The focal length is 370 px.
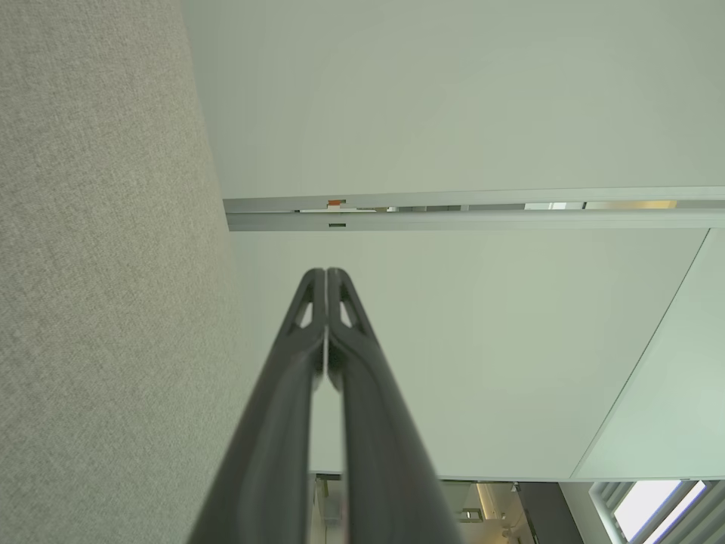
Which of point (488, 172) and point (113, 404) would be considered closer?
point (113, 404)

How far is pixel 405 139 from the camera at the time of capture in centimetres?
66.4

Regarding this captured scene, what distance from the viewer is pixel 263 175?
0.689m

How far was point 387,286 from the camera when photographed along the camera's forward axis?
0.852m

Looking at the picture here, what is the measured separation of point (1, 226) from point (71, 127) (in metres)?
0.069

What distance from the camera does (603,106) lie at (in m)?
0.656

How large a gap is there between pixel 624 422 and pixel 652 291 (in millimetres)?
528

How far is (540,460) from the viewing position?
125.8 cm

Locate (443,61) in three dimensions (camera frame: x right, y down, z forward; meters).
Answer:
(0.131, -0.340, 0.596)

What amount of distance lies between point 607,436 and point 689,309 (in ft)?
1.679

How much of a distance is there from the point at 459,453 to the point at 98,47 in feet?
4.382

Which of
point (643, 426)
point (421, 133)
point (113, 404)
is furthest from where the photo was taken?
point (643, 426)

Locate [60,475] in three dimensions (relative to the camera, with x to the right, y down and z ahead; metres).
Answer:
(-0.154, 0.106, 0.168)

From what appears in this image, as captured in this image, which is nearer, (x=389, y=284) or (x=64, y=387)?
(x=64, y=387)

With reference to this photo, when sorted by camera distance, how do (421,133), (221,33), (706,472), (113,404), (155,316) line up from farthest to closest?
(706,472) > (421,133) > (221,33) > (155,316) > (113,404)

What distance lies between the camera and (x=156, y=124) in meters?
0.258

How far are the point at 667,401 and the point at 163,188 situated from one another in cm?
142.3

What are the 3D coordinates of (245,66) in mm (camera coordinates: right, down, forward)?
(-192, -345, 579)

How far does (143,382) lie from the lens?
23.9 cm

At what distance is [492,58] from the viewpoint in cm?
59.8

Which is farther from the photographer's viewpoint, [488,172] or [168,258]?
[488,172]

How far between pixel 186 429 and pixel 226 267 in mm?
180

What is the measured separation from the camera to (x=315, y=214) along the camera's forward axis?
2.454ft
